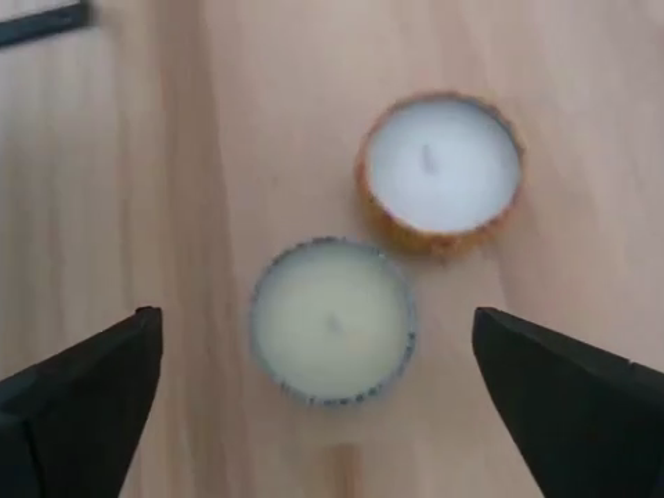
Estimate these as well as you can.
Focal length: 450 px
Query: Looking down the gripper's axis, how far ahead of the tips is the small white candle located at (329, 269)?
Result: Approximately 7.2 cm.
